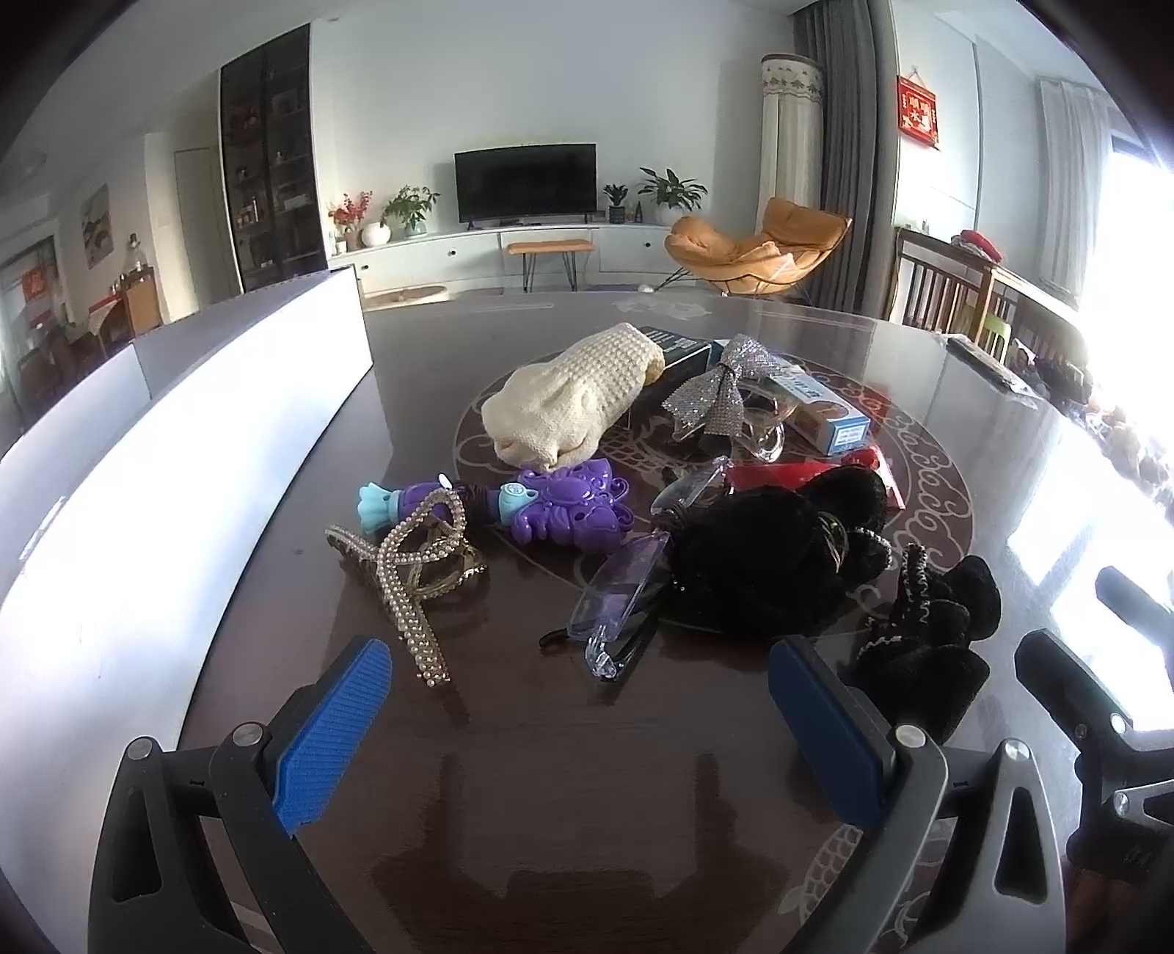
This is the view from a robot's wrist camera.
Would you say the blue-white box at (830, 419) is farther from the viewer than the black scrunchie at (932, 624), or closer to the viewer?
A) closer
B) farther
B
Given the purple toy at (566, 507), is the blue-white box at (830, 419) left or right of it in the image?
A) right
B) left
A
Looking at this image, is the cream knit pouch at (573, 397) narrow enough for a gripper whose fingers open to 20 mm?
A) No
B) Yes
A
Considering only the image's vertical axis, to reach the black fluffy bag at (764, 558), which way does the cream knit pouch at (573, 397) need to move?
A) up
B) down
B
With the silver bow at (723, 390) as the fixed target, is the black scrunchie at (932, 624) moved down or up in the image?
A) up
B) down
A
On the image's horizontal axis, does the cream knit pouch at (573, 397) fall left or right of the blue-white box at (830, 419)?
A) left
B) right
A
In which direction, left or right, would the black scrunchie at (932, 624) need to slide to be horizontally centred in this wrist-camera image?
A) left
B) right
A
